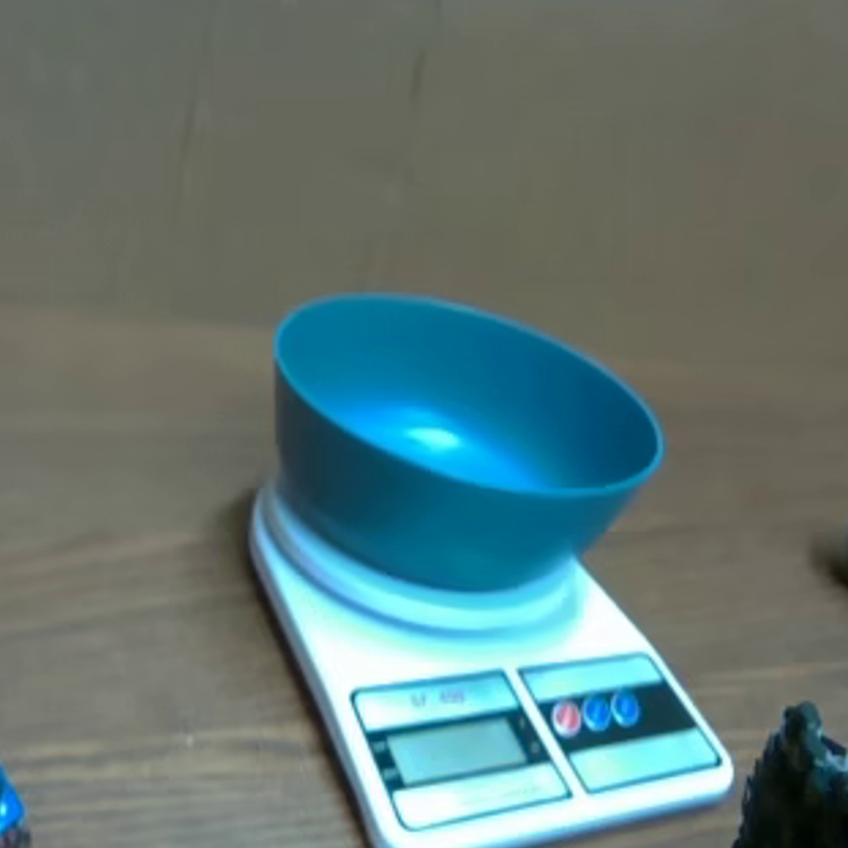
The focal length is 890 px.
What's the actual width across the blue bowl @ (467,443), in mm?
About 137 millimeters across.
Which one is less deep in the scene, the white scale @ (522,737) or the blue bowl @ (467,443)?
The white scale, I think.
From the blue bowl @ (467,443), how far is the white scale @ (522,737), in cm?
It's about 16.7 centimeters.
